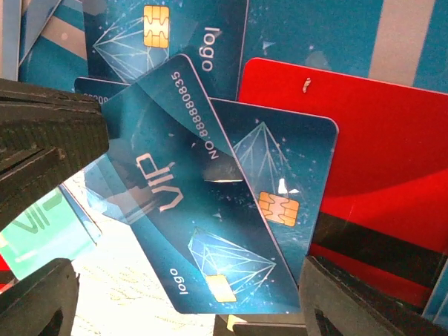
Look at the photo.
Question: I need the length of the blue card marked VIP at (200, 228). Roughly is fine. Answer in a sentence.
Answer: The object referred to as the blue card marked VIP at (200, 228) is roughly 9 centimetres long.

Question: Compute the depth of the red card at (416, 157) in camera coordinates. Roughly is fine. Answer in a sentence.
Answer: The red card at (416, 157) appears at a camera distance of 7 centimetres.

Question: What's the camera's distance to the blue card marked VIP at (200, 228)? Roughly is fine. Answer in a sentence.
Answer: The image puts the blue card marked VIP at (200, 228) at a depth of 11 centimetres.

